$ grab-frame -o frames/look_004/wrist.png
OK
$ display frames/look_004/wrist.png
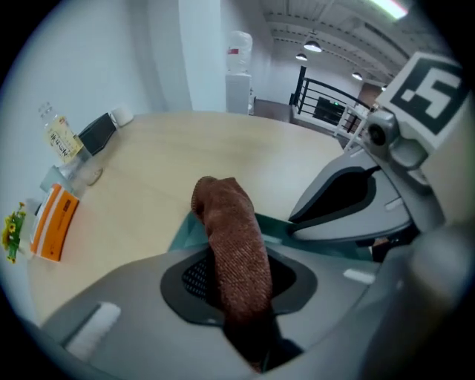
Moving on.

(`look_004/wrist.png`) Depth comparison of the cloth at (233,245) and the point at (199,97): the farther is the point at (199,97).
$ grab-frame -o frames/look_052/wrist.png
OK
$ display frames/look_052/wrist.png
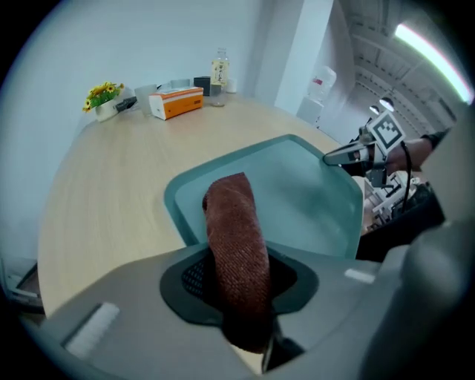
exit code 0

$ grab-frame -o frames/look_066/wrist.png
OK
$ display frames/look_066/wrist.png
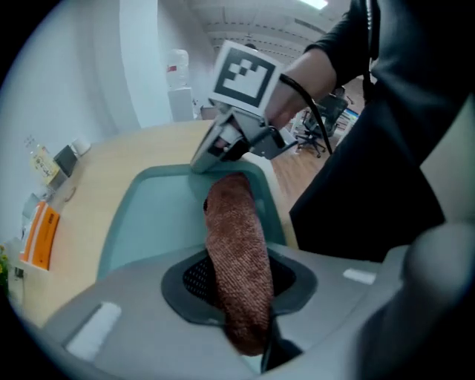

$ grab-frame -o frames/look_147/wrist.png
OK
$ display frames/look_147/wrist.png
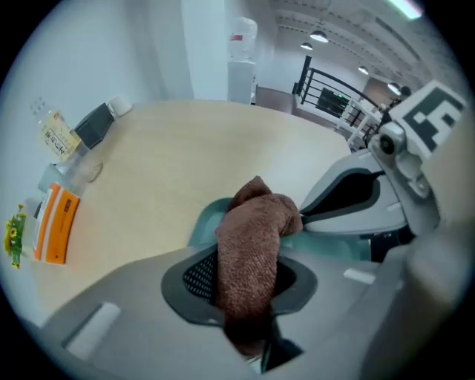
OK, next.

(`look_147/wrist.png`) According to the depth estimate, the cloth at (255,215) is 9.6 centimeters from the camera.
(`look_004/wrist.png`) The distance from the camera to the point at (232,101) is 117.0 centimeters.
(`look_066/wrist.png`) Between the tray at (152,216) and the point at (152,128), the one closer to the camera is the tray at (152,216).
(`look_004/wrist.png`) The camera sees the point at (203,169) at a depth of 17.2 centimeters.
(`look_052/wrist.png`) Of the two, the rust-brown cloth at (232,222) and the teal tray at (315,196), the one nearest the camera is the rust-brown cloth.
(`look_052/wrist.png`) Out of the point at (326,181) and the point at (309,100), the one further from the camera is the point at (309,100).
